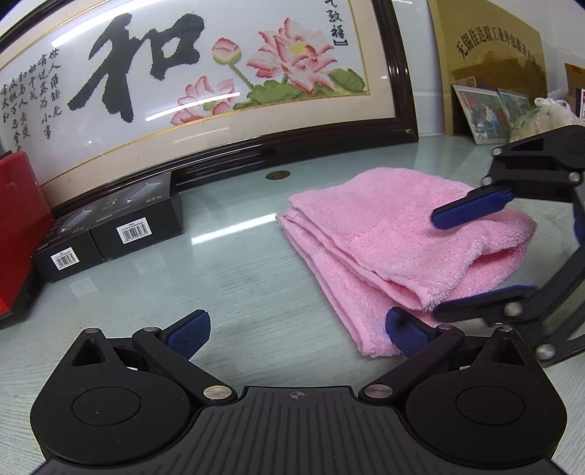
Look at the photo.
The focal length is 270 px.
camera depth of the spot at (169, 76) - 0.31 metres
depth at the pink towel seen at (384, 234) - 0.20 metres
